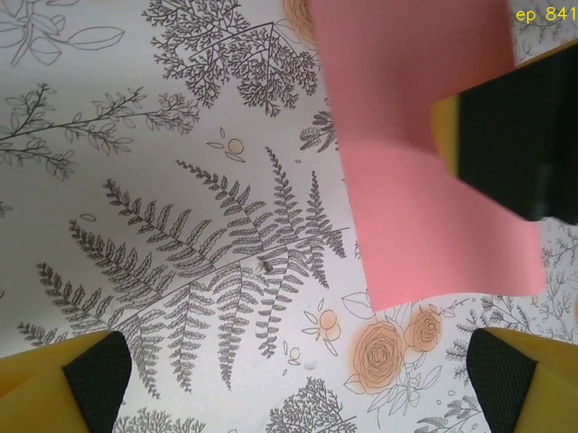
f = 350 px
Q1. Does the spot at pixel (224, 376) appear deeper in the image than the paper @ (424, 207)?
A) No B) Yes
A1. A

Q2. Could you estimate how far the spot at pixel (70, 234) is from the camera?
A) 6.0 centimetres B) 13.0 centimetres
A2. B

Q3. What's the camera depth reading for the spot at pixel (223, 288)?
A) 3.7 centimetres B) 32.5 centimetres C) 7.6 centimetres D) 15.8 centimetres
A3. D

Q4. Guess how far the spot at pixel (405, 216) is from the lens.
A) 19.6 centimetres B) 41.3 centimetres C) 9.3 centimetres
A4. A

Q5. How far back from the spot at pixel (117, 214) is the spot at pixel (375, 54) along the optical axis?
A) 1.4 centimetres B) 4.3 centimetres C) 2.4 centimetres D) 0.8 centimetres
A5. B

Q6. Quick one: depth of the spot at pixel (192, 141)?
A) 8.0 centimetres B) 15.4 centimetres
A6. B

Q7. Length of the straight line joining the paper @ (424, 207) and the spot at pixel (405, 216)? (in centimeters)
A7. 1.1 centimetres

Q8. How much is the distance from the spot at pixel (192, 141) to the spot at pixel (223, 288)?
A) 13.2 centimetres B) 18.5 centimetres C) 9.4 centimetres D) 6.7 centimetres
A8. D

